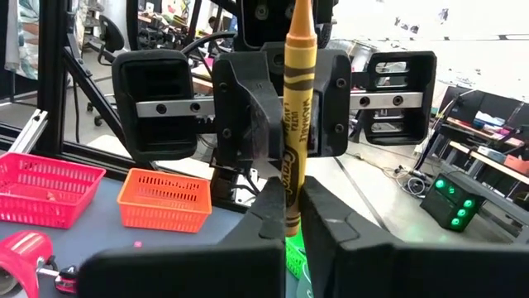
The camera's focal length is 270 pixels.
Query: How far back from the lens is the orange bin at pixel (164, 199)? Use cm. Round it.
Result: About 54 centimetres
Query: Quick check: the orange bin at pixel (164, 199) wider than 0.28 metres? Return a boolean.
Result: False
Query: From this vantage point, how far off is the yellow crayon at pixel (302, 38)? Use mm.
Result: About 77 millimetres
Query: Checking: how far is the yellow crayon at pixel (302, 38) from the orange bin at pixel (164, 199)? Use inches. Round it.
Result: About 21 inches
